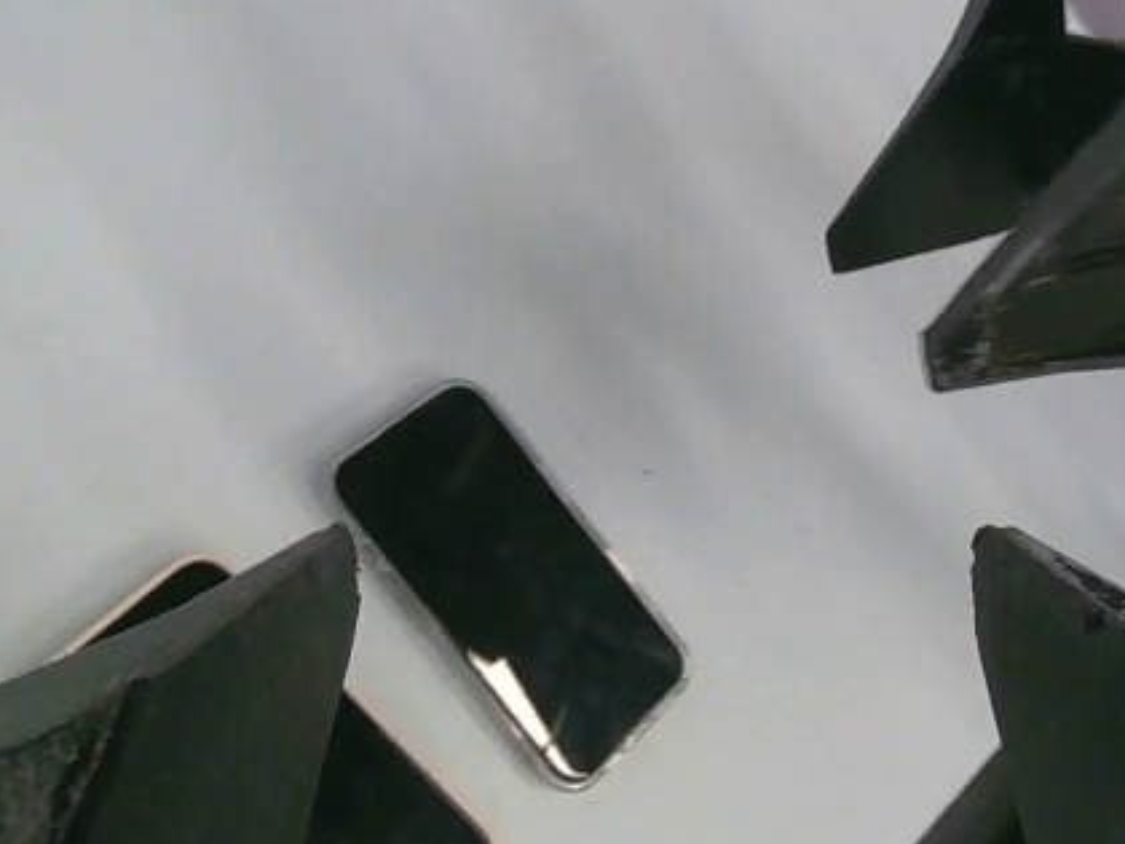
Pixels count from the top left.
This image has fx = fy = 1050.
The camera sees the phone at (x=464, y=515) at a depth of 39.7 centimeters.
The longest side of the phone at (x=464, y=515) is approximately 15.0 centimeters.
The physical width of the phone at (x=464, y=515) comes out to 7.0 centimeters.
